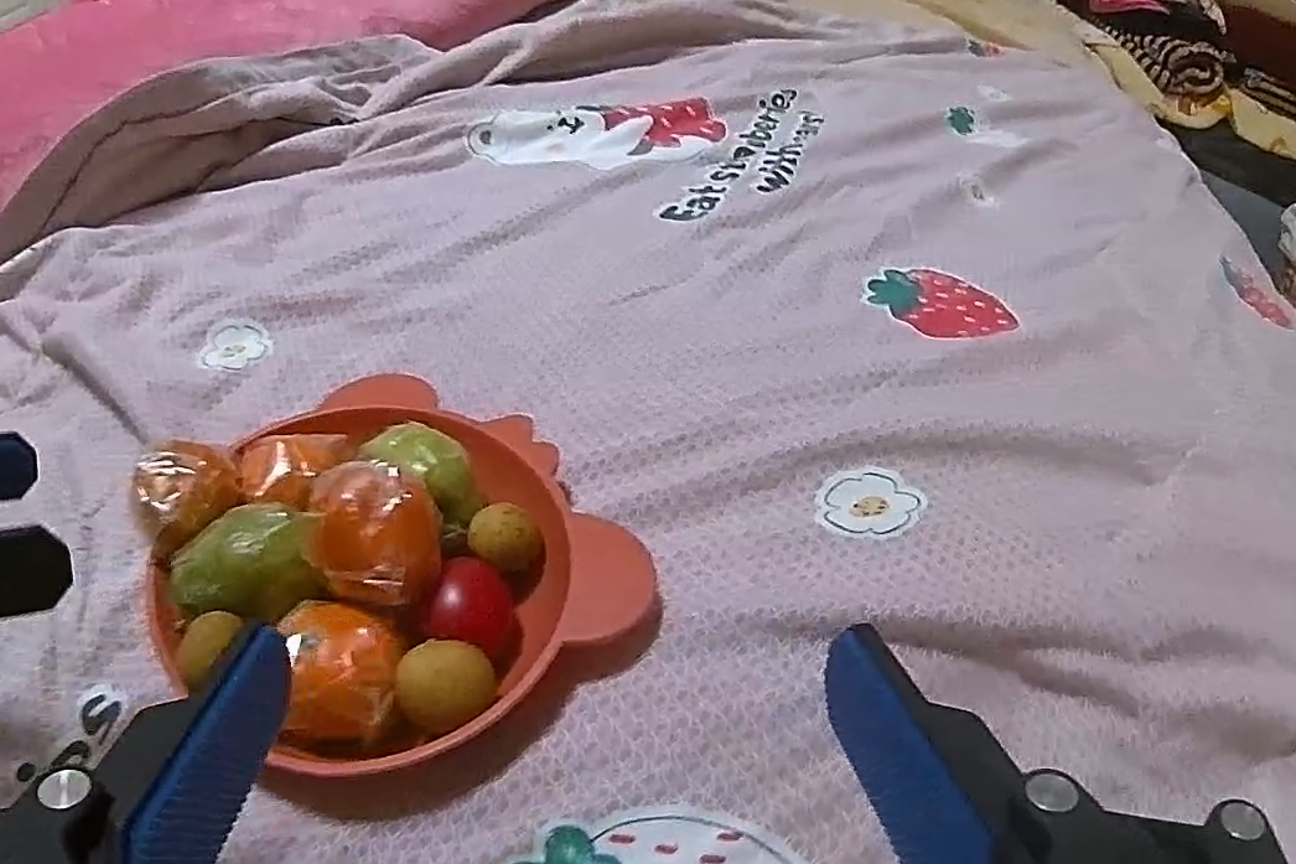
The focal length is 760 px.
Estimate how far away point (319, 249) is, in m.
0.372
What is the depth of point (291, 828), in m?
0.177
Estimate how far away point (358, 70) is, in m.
0.557
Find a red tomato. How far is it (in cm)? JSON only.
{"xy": [470, 604], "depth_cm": 20.4}
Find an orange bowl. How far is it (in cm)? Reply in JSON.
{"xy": [566, 608], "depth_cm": 20.1}
